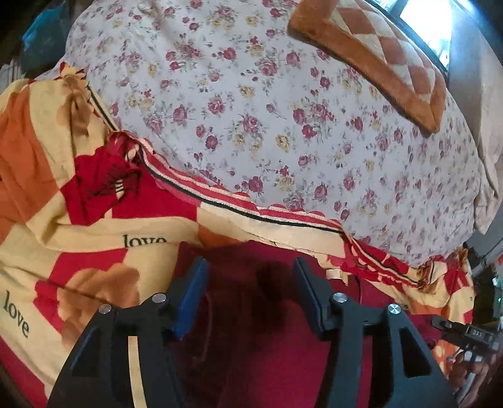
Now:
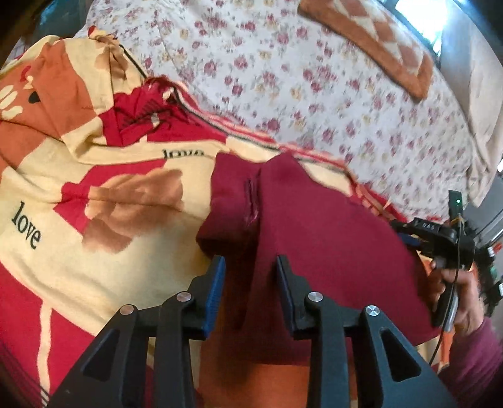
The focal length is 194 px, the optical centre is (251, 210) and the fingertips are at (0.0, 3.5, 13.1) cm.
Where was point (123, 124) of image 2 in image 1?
[87, 195]
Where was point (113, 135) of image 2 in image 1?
[77, 212]
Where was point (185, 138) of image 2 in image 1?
[151, 212]
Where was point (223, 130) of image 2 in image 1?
[195, 195]
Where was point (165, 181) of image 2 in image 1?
[123, 284]
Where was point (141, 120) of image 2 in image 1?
[105, 190]
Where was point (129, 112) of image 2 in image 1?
[91, 182]
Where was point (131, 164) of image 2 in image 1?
[94, 254]
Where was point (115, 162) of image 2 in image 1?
[80, 250]
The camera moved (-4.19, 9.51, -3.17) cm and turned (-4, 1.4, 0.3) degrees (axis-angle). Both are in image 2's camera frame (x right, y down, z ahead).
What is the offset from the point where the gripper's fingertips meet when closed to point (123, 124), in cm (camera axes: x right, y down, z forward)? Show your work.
In image 1: (87, 195)
Lens distortion: too large to triangulate
Estimated depth ≈ 21.6 cm
Right of the camera ≈ -18.7 cm
Down from the camera ≈ -12.6 cm
From the fingertips = (right, down, depth) − fingertips = (-18.7, -12.6, 21.6) − (0.0, 3.5, 13.1) = (-18.7, -16.1, 8.5) cm
Between the fingers? no
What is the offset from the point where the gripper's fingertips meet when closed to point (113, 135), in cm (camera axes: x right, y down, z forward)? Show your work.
In image 1: (77, 212)
Lens distortion: too large to triangulate
Estimated depth ≈ 20.2 cm
Right of the camera ≈ -19.0 cm
Down from the camera ≈ -10.3 cm
From the fingertips = (right, down, depth) − fingertips = (-19.0, -10.3, 20.2) − (0.0, 3.5, 13.1) = (-19.0, -13.8, 7.1) cm
Between the fingers? no
